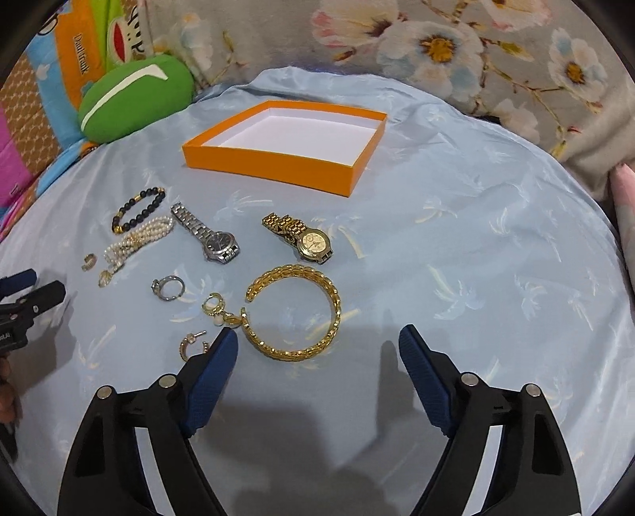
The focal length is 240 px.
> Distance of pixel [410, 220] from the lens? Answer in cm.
Estimated at 19.5cm.
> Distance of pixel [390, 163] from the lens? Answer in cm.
25.8cm.
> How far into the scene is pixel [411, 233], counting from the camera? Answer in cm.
Pixel [411, 233] sits about 18.4cm away.
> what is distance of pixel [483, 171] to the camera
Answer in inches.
Pixel [483, 171] sits about 10.2in away.
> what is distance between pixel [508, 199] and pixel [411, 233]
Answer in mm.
Roughly 164mm.
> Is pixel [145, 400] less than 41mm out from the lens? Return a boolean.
False
